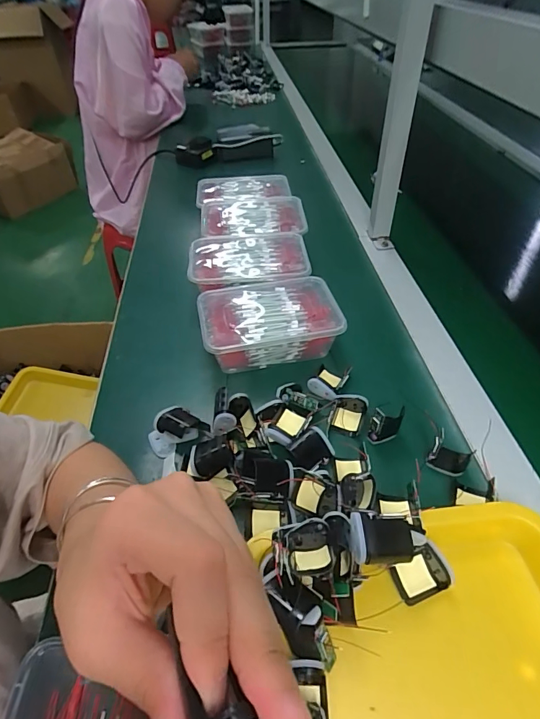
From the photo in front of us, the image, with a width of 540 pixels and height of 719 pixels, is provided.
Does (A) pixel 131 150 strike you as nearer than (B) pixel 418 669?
No

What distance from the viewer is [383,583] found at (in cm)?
32.9

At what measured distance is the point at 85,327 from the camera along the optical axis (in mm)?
1083

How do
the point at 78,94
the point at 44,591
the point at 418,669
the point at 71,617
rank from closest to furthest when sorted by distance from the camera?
the point at 71,617, the point at 418,669, the point at 44,591, the point at 78,94

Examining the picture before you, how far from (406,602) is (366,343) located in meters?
0.307

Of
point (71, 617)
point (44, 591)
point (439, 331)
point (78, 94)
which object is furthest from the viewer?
point (78, 94)

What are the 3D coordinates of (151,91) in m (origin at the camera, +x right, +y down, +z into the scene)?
(-0.300, -0.677, 1.038)

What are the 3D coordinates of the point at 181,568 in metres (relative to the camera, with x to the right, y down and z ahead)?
(-0.025, 0.060, 0.118)

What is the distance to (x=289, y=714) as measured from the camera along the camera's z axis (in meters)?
0.105

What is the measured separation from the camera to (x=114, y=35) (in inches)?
36.67

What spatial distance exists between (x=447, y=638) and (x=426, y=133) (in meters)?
1.190

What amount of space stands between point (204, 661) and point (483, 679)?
28.0 cm

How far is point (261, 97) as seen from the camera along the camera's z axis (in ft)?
4.158

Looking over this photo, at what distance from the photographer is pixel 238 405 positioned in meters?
0.439

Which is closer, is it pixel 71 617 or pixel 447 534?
pixel 71 617

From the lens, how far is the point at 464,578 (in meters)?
0.324

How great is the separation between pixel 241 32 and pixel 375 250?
1.381 meters

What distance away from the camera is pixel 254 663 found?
11.4cm

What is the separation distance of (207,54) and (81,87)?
750 mm

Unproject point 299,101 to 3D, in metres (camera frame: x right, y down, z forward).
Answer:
(0.095, -0.838, 1.331)

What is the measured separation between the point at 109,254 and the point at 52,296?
2.609ft

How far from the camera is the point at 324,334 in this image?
470 mm
